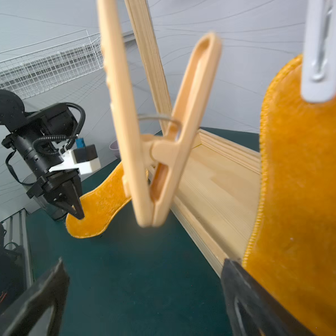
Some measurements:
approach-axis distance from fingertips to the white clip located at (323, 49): 0.027m
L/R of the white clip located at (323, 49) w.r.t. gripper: right
